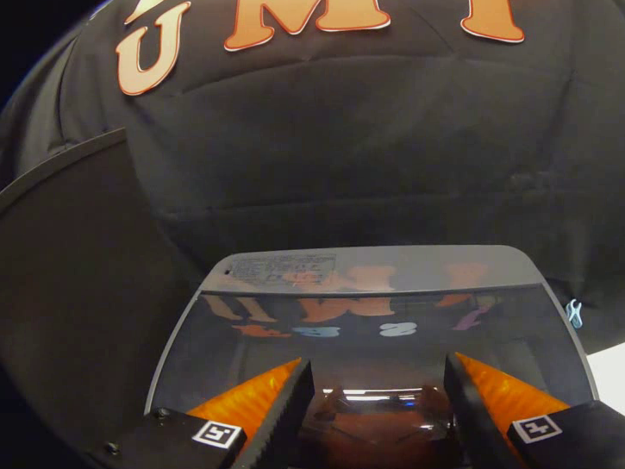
Ranking the surface at x=524, y=78 and the surface at x=526, y=130 by distance from the camera, which comes out farther?
The surface at x=526, y=130
Need to know if the surface at x=467, y=50 is further from the camera than the surface at x=523, y=223. (Y/N)
N
Looking at this photo, what's the depth of the surface at x=350, y=190? Round it.
About 66 cm
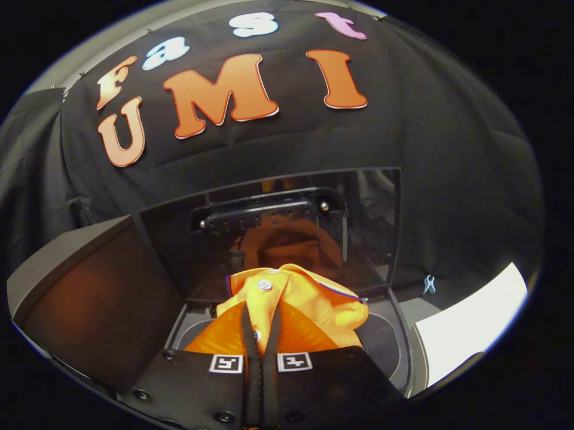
Ranking the orange garment near x=304, y=302 and the surface at x=165, y=340 by distance from the camera, which comes out farther?
The surface at x=165, y=340
Need to know if the surface at x=418, y=175 is further from the camera than the surface at x=179, y=237. (Y/N)
Y
Looking at this photo, what's the depth of the surface at x=134, y=262? Round it.
About 24 cm
